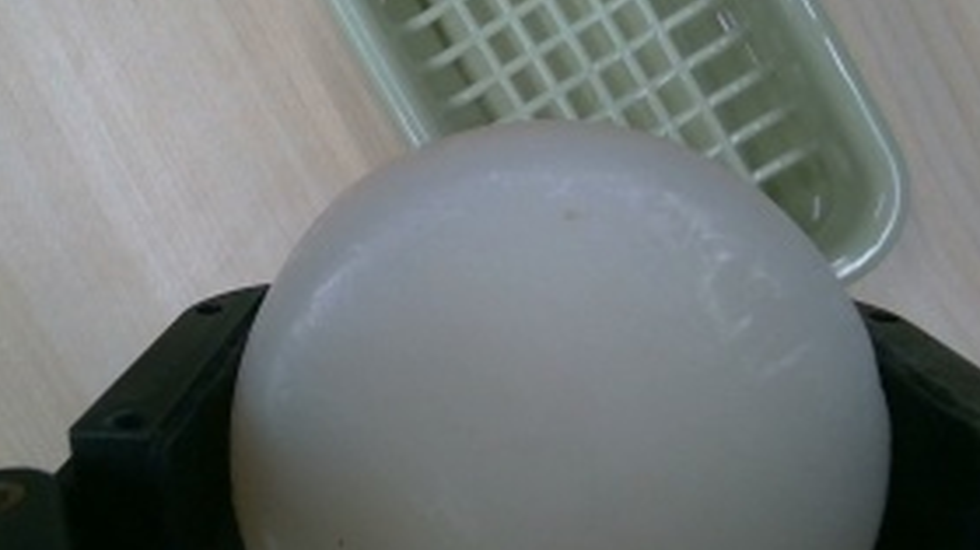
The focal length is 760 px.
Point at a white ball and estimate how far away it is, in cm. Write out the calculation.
Location: (565, 443)
Endpoints: (236, 409), (883, 409)
Apparent size = 883 - 236 = 647 px
Actual size ≈ 6.4 cm
Depth = focal length * actual size / apparent size = 760 * 6.4 / 647 = 7.5 cm
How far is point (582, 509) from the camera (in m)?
0.070
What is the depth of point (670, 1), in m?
0.162
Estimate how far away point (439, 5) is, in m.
0.167
